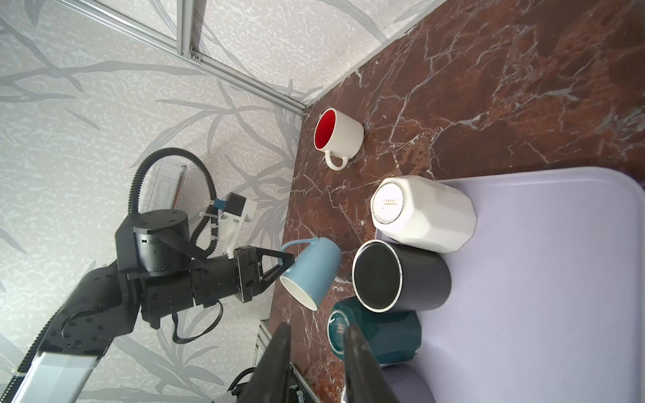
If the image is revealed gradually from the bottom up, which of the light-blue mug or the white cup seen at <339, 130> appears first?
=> the light-blue mug
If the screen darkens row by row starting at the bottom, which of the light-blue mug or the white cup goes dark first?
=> the light-blue mug
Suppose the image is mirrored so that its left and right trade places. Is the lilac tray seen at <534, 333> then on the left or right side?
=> left
